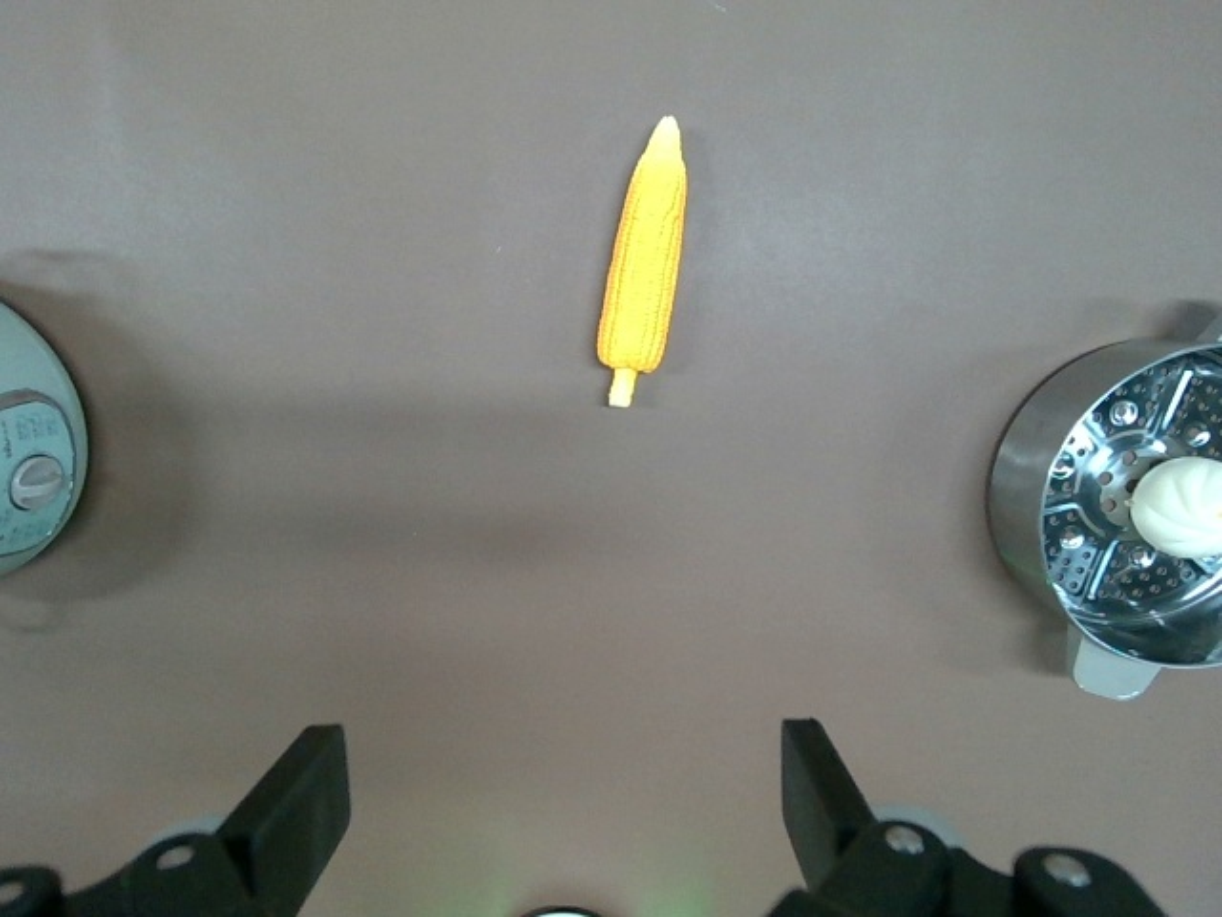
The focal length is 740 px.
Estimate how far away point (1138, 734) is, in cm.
63.4
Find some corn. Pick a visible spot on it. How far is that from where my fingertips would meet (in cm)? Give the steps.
Where the fingertips would meet: pixel (567, 730), depth ~ 16.4 cm
Corn: pixel (642, 276), depth ~ 53.2 cm
Forward = object depth - fingertip depth = 53.2 - 16.4 = 36.8 cm
Right of the fingertips ~ 3.0 cm
Down from the fingertips ~ -19.3 cm
Distance = sqrt(forward**2 + right**2 + down**2) = sqrt(36.8**2 + 3.0**2 + (-19.3)**2) = 41.7 cm
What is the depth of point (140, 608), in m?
0.632
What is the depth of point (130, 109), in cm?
55.4
